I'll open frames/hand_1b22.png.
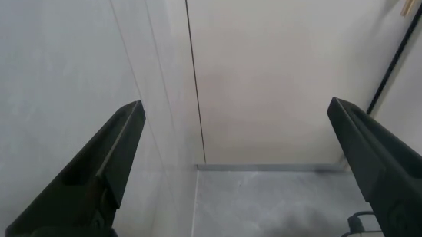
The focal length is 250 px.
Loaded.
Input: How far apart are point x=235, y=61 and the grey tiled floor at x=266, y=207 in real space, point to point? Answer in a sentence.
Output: As the crow flies, point x=235, y=61 to the grey tiled floor at x=266, y=207 is 45.4 cm.
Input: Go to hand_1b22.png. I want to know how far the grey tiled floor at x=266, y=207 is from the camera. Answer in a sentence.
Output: The distance between the lens and the grey tiled floor at x=266, y=207 is 76.3 cm.
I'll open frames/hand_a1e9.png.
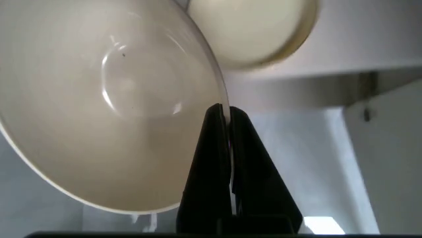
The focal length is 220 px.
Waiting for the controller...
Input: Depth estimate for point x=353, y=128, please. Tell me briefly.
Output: The camera is separated from point x=353, y=128 by 50.1 cm.
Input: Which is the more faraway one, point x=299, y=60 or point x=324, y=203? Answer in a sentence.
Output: In terms of distance to the camera, between point x=299, y=60 and point x=324, y=203 the larger belongs to point x=324, y=203.
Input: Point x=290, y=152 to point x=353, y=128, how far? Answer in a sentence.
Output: A straight line from point x=290, y=152 to point x=353, y=128 would be 19.7 cm long.
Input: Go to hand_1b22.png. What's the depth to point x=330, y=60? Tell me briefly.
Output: The camera is separated from point x=330, y=60 by 59.4 cm.
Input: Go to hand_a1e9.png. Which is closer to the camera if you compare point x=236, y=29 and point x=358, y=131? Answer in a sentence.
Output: Between point x=236, y=29 and point x=358, y=131, the one that comes first in depth is point x=236, y=29.
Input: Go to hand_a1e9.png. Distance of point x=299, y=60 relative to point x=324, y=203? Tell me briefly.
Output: The distance from point x=324, y=203 to point x=299, y=60 is 51.6 cm.
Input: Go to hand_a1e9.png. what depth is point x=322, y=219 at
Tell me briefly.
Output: The depth of point x=322, y=219 is 61.2 cm.
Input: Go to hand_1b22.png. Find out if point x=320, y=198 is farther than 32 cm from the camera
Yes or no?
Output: yes
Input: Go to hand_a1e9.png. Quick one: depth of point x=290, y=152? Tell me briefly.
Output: Point x=290, y=152 has a depth from the camera of 65.5 cm.
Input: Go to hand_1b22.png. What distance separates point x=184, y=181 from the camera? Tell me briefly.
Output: The distance between the lens and point x=184, y=181 is 65.2 cm.
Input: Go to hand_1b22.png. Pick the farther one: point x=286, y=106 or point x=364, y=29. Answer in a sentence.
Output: Between point x=286, y=106 and point x=364, y=29, the one lying at greater depth is point x=286, y=106.
